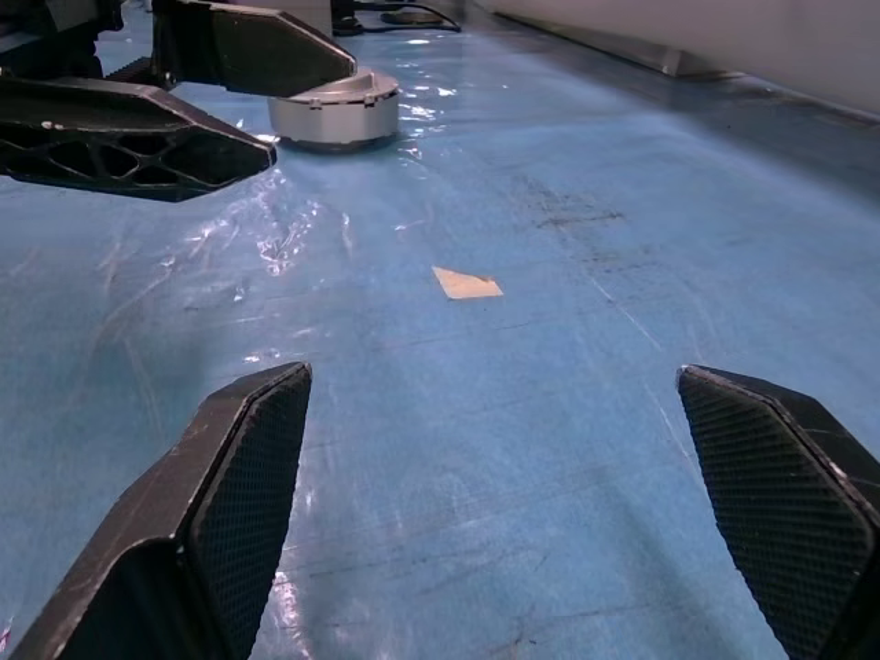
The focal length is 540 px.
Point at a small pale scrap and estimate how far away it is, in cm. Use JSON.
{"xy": [459, 285], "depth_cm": 23.7}
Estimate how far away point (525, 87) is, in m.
0.53
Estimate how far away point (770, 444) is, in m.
0.08
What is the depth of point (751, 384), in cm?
8.4
